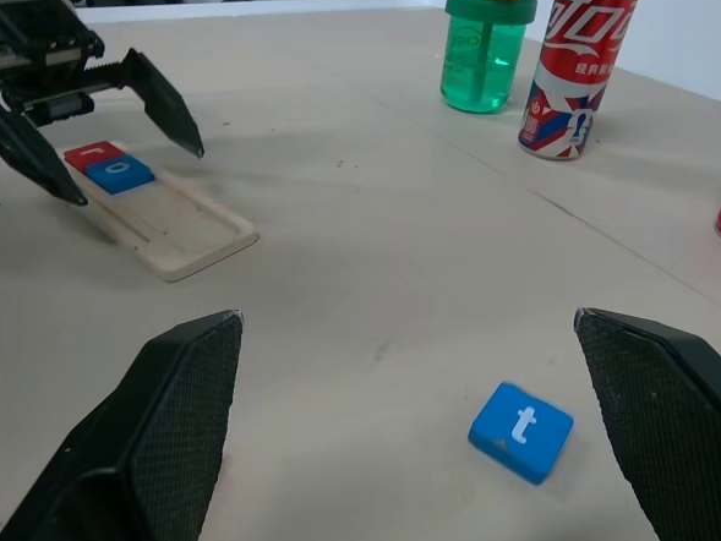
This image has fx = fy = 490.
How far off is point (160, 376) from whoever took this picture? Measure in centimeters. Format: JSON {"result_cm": 6.7}
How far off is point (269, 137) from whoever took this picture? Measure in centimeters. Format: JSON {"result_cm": 37.8}
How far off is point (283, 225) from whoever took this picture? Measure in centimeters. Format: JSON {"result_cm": 27.9}
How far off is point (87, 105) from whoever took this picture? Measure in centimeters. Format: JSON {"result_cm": 28.8}
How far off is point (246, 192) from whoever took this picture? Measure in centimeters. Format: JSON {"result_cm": 30.8}
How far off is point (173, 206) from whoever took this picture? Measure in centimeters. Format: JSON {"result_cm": 28.9}
